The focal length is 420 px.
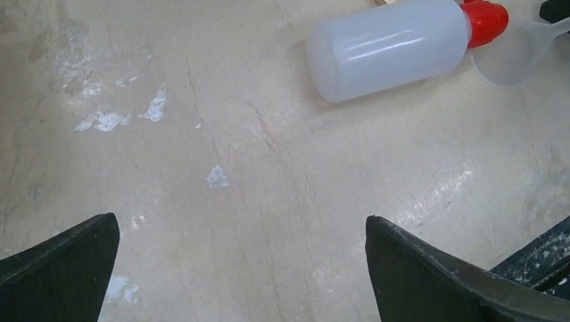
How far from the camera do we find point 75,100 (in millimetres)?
298

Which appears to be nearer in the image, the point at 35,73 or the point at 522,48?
the point at 35,73

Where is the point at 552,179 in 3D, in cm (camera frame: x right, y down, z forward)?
(22.5, 1.5, 36.2)

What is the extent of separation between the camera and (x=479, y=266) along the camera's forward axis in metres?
0.350

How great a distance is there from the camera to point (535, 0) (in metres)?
0.364

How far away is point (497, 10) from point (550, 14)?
0.060 metres

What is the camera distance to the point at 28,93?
0.959 ft

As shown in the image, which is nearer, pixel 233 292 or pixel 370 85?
pixel 370 85

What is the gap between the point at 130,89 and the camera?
12.01 inches

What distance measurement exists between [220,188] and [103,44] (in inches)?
5.50

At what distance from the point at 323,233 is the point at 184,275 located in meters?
0.111

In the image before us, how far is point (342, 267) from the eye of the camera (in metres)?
0.330

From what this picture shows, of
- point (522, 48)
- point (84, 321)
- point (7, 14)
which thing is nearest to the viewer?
point (84, 321)

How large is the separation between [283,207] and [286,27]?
0.141 m

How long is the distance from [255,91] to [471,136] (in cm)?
18.2

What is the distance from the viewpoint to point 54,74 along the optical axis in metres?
0.296

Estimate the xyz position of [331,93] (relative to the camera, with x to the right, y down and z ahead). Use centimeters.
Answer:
(3.2, -4.7, 29.4)

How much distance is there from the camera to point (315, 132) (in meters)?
0.328

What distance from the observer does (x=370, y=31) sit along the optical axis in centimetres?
28.2

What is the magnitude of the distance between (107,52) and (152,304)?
19.2 centimetres

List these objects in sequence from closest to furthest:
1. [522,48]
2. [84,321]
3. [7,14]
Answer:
1. [84,321]
2. [7,14]
3. [522,48]

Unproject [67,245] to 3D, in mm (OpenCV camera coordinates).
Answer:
(-57, 22, 107)

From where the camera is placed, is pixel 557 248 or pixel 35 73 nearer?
pixel 35 73
